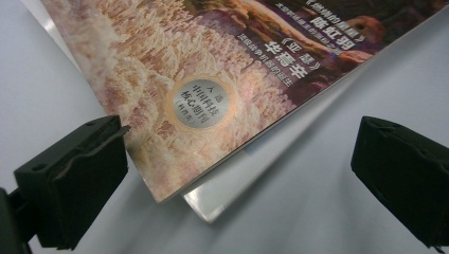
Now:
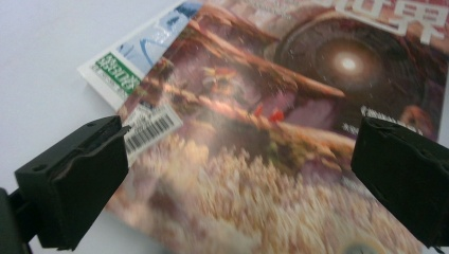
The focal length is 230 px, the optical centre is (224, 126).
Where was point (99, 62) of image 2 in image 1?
out of view
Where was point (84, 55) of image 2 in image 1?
out of view
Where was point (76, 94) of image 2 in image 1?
[12, 19]
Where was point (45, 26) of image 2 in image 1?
out of view
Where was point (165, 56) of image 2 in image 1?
out of view
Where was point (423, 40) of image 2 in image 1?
out of view
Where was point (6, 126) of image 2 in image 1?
out of view
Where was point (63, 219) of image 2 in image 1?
on the gripper
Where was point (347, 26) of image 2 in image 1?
out of view
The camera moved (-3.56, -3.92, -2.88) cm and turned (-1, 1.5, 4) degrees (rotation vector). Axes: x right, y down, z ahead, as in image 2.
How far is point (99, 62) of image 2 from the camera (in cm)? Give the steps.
Same point in image 1: out of view, so can't triangulate
Estimated depth ≈ 16.8 cm
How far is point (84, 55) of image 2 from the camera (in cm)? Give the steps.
Same point in image 1: out of view, so can't triangulate
Estimated depth ≈ 19.2 cm
